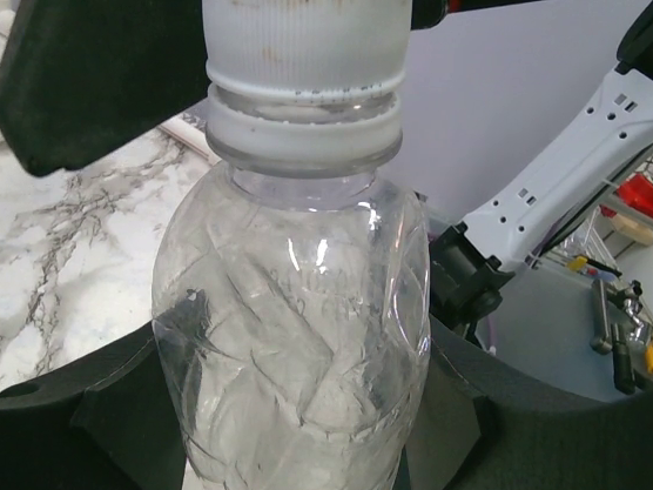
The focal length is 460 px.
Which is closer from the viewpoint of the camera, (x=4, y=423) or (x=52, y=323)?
(x=4, y=423)

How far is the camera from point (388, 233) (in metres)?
0.08

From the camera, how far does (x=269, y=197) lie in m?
0.07

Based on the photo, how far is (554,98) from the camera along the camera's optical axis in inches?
25.86

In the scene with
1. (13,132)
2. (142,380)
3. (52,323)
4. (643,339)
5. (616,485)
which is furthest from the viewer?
(643,339)

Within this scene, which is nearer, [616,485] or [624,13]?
[616,485]

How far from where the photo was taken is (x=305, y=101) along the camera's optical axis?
0.06 meters

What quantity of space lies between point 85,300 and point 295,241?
15.29 inches

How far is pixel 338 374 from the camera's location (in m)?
0.08

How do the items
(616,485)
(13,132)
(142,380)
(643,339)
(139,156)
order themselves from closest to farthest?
(616,485)
(13,132)
(142,380)
(139,156)
(643,339)

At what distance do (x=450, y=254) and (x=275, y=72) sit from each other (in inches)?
16.67

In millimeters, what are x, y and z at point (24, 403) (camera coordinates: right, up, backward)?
(-43, -23, -64)

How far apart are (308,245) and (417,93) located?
2.173 feet

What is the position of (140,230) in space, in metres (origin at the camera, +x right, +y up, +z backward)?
(-0.197, 0.015, -0.482)

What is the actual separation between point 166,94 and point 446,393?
75 mm

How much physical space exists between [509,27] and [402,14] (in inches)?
25.52

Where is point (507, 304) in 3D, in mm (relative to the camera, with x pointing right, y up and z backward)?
(270, -89, -687)

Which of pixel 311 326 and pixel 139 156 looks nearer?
pixel 311 326

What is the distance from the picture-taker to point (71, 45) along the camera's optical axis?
68 mm

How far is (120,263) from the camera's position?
44.2 centimetres

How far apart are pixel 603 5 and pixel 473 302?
428 millimetres

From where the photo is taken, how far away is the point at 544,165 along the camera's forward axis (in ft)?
1.38

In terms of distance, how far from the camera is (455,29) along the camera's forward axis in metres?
0.62
